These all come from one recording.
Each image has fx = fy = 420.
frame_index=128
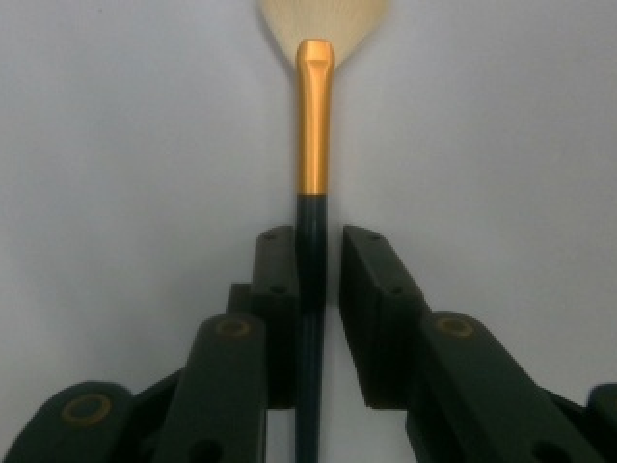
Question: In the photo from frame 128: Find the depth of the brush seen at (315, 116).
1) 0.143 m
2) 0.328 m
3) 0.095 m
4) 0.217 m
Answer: 3)

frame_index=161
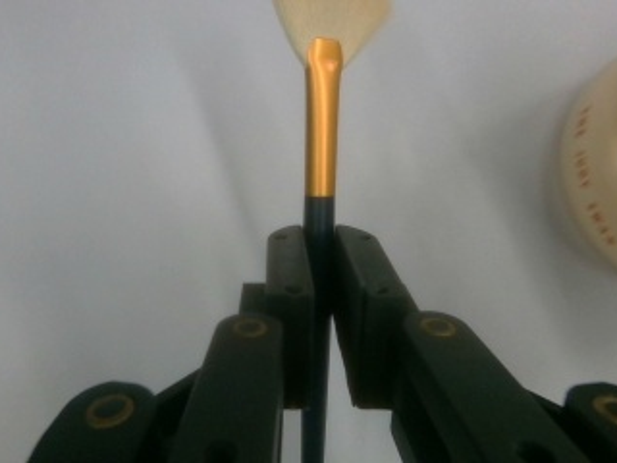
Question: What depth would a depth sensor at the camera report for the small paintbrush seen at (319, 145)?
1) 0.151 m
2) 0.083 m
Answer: 2)

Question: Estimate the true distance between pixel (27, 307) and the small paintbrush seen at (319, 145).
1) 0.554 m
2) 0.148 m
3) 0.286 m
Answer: 2)

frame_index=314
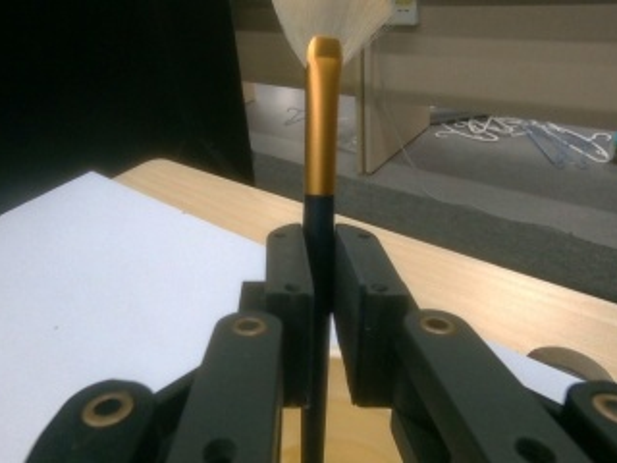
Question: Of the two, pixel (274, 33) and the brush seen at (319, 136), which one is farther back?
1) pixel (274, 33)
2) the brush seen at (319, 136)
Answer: 1)

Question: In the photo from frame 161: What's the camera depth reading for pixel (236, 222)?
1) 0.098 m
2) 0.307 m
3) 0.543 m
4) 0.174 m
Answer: 4)

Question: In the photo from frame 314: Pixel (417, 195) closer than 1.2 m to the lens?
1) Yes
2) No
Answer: 2)

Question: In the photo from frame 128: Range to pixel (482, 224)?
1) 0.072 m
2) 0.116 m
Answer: 2)

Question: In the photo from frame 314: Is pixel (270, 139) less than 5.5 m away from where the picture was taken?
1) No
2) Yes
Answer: 2)

